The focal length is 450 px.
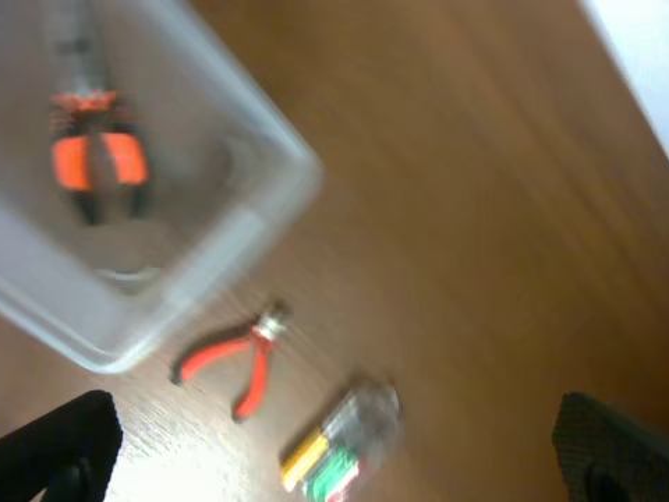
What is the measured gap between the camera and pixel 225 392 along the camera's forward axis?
1.311 feet

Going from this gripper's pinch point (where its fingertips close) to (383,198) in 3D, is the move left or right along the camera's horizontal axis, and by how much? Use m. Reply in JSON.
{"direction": "right", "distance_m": 0.045}

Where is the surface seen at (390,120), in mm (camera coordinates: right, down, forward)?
(49, -114, 394)

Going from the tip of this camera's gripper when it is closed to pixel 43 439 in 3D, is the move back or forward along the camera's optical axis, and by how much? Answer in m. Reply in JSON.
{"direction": "back", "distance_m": 0.023}

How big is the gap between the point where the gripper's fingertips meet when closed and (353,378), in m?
0.349

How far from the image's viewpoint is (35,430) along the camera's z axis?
0.073 m

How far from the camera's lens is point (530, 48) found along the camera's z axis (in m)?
0.416

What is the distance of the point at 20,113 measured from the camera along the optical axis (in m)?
0.318

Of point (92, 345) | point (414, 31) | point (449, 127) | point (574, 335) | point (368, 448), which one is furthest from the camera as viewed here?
point (574, 335)

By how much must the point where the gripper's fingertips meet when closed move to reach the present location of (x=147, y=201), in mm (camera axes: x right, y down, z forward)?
(-146, -73, 257)

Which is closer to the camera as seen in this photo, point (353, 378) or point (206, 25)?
point (206, 25)

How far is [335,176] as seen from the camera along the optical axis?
390mm

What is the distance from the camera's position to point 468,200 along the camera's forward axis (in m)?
0.431

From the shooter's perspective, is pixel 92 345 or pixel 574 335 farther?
pixel 574 335

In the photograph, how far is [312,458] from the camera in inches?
17.15

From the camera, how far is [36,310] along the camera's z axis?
34.5 centimetres

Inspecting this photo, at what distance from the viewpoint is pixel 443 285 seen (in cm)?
44.1

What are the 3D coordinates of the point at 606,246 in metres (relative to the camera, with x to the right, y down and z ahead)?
(0.296, -0.005, 0.488)

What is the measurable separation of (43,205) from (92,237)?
0.131 ft

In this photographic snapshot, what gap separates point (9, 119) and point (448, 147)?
1.142ft

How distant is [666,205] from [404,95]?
13.36 inches

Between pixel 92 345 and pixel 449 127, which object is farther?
pixel 449 127

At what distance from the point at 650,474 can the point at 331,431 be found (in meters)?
0.397

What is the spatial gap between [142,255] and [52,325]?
0.087m

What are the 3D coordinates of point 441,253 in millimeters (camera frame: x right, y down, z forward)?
(102, 2, 433)

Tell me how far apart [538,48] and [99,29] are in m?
0.374

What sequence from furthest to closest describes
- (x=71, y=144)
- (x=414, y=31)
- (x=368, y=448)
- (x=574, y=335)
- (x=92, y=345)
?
(x=574, y=335)
(x=368, y=448)
(x=414, y=31)
(x=92, y=345)
(x=71, y=144)
